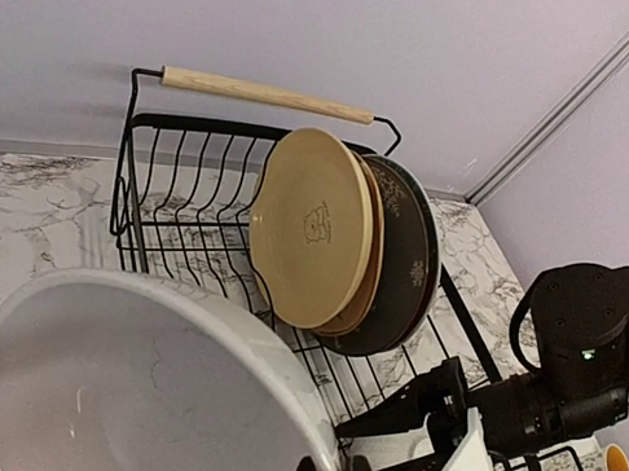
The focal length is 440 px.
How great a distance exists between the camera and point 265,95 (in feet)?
1.342

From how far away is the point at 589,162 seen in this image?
2.538ft

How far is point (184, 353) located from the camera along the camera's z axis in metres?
0.131

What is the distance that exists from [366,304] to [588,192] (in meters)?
0.662

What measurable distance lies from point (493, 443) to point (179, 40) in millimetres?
501

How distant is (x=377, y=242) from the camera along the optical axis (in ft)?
1.224

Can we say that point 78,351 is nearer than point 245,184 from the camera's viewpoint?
Yes

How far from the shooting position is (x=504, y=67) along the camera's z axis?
66.4 cm

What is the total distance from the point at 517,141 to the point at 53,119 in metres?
0.867

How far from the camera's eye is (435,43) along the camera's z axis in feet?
1.917

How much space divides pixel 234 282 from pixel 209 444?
373 millimetres

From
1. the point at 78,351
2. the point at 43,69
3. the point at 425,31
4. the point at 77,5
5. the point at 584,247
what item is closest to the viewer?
the point at 78,351

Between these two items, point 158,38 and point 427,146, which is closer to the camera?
point 158,38

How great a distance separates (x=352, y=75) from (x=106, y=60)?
1.085ft

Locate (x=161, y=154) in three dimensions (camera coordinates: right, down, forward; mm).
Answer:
(-210, -111, 567)

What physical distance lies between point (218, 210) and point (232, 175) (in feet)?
0.248

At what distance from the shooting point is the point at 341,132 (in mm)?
675

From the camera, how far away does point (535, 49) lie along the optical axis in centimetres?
64.5

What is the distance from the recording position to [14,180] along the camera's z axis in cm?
42.4

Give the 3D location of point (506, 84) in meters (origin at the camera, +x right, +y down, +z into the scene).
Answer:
(0.343, -0.273, 0.703)

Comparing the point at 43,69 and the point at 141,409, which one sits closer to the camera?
the point at 141,409

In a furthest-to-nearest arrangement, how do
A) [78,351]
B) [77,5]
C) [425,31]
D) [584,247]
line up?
[584,247] → [425,31] → [77,5] → [78,351]

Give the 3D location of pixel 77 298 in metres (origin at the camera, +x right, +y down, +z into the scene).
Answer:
(-0.068, 0.017, 0.112)
